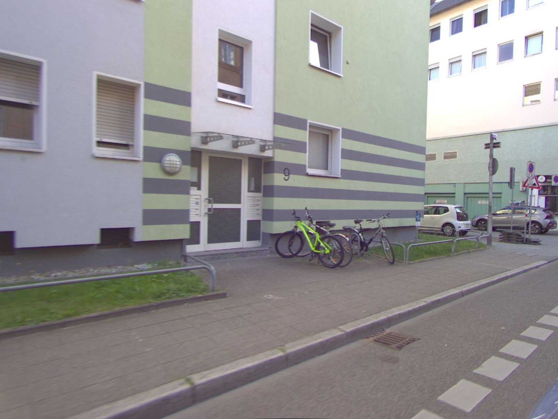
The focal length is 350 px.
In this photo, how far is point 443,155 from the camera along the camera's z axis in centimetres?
2573

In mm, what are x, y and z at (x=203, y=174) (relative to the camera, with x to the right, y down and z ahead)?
(-1646, -737, 7626)

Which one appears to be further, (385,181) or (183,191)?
(385,181)

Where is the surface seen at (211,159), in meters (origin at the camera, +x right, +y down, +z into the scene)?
(-1.48, -1.06, 7.71)

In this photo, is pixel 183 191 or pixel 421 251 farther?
pixel 421 251

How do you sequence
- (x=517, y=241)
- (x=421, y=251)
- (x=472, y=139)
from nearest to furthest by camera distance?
1. (x=421, y=251)
2. (x=517, y=241)
3. (x=472, y=139)

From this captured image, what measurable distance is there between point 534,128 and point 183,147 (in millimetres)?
23258

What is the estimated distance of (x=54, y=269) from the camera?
574 cm

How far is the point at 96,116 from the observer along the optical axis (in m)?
6.11

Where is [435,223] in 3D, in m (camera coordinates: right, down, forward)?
(7.66, 0.64, 16.65)

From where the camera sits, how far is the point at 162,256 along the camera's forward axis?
22.1 ft

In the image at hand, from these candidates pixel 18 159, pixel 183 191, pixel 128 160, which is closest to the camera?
pixel 18 159

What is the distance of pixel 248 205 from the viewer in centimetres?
836

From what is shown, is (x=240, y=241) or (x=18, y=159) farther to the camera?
(x=240, y=241)

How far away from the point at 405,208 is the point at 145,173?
8698mm

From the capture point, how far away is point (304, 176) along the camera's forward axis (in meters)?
8.89

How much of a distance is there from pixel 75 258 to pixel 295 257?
14.3 feet

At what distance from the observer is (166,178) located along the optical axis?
6663mm

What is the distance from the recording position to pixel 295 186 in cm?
866

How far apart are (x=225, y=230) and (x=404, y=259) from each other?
14.3ft

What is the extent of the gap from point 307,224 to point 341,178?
8.70 feet

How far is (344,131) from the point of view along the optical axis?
975 cm

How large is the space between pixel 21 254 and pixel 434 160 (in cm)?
2655
